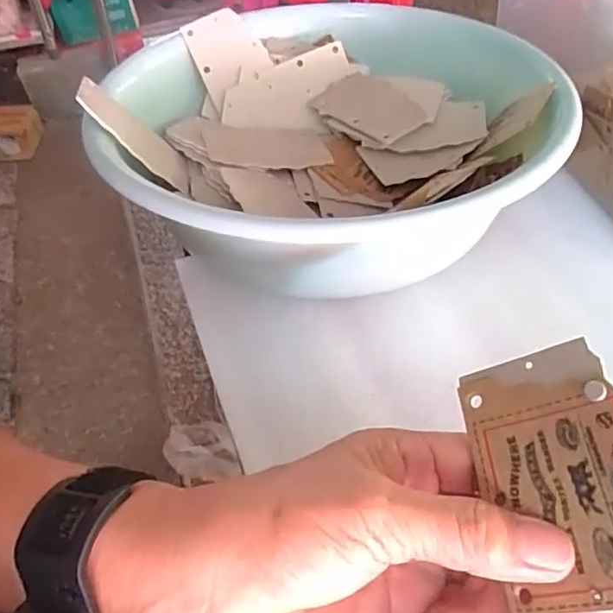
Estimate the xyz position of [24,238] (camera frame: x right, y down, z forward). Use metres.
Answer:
(-0.786, -0.199, 1.566)

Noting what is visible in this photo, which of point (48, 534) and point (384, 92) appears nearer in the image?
point (48, 534)

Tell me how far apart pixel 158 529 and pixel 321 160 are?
10.65 inches

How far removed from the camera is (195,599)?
182mm

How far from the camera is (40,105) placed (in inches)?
75.65

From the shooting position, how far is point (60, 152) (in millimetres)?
1777

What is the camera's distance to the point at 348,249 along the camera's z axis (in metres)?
0.29

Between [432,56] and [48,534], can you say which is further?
[432,56]

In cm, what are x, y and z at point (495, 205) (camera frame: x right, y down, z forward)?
(9.5, -5.3, 28.6)

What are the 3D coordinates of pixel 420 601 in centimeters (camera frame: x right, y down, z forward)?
(4.0, 10.4, 21.2)

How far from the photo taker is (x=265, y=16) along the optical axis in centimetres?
45.7

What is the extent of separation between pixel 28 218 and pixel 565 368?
1.69 metres

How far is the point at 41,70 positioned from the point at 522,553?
2.06m

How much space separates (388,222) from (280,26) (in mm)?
292

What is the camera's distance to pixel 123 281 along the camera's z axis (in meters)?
1.42

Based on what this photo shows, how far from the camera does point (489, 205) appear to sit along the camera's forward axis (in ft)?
0.93

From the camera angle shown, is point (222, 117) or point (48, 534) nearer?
point (48, 534)

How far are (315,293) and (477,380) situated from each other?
13.2 centimetres

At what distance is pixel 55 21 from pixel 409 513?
217.5 centimetres

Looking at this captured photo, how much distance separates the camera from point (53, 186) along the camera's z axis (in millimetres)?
1689

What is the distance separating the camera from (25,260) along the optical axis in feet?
4.76
